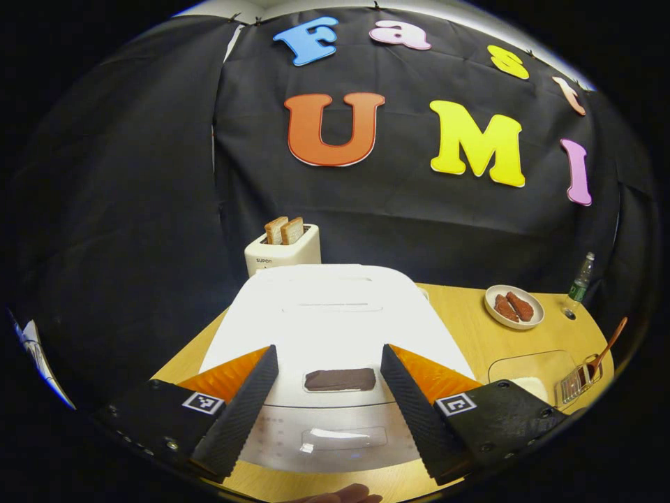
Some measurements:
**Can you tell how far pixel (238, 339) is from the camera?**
Roughly 6.8 in.

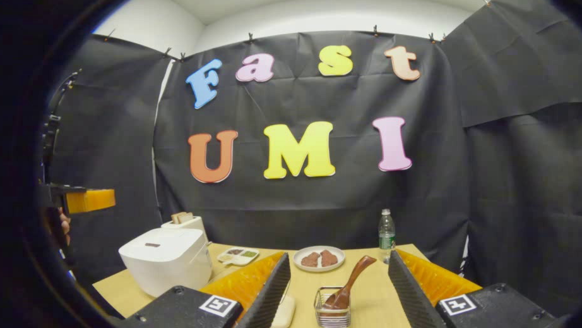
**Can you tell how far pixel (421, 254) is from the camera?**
Roughly 22.1 in.

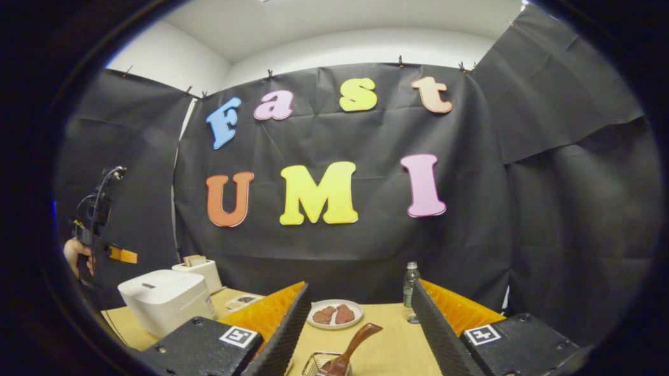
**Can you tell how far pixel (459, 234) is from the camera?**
Roughly 27.8 in.

